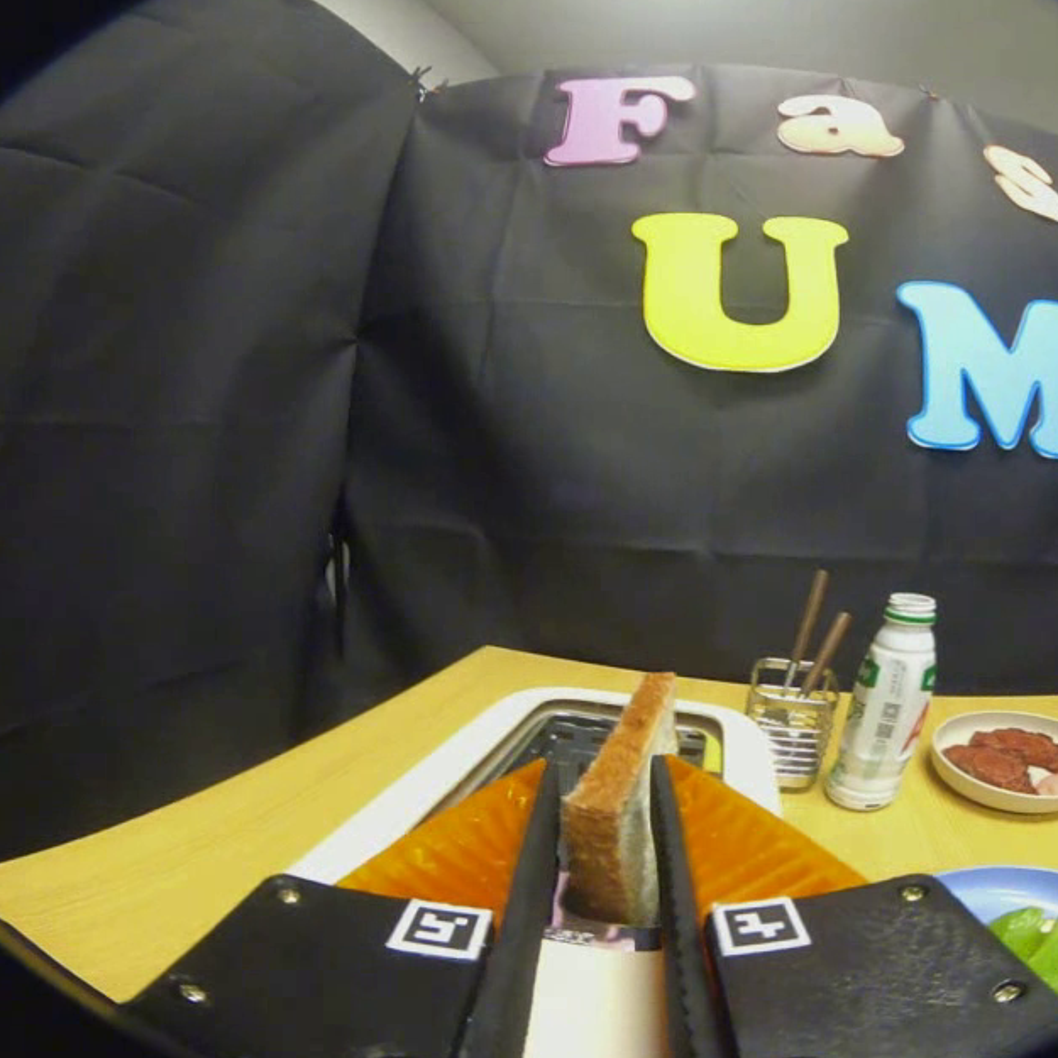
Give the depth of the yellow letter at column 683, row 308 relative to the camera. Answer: Around 0.728 metres.
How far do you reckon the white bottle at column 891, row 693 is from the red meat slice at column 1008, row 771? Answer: Around 0.191 metres.
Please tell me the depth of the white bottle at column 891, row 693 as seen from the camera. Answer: Around 0.368 metres.
